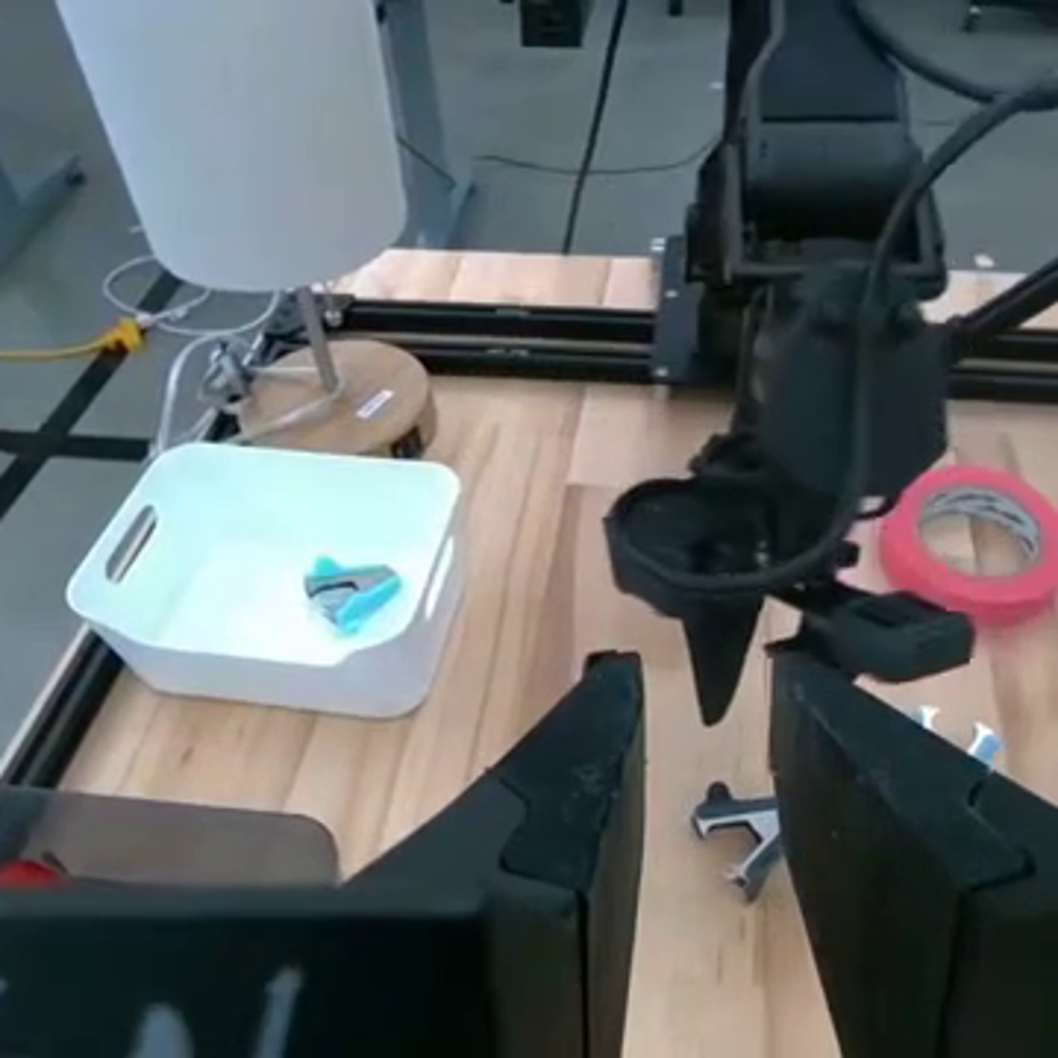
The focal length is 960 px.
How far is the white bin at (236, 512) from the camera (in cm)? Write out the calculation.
Real size: about 15.4 cm
Edges: (255, 701), (277, 452)
Apparent size = sqrt((277 - 255)^2 + (701 - 452)^2) = 250 px
Distance = focal length * real size / apparent size = 960 * 15.4 / 250 = 59.1 cm
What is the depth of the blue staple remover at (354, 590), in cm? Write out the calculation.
Real size: about 4.8 cm
Edges: (323, 559), (375, 611)
Apparent size = sqrt((375 - 323)^2 + (611 - 559)^2) = 74 px
Distance = focal length * real size / apparent size = 960 * 4.8 / 74 = 62.3 cm
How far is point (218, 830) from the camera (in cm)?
43.7
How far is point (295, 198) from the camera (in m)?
0.523
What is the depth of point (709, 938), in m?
0.461
